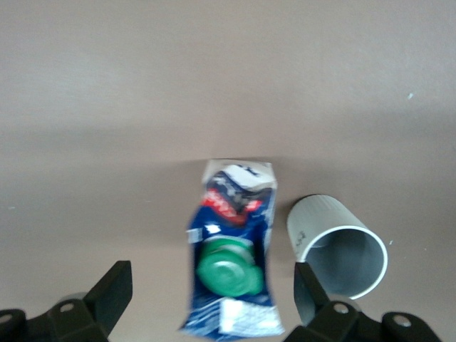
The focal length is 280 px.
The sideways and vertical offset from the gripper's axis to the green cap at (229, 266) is 10mm right and 11mm up.
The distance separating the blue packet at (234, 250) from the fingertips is 23mm.
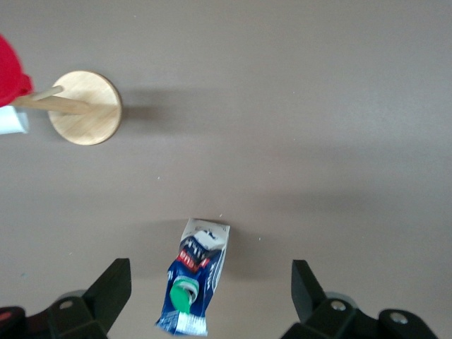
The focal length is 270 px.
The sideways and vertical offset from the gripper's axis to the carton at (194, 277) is 29mm left and 74mm down.
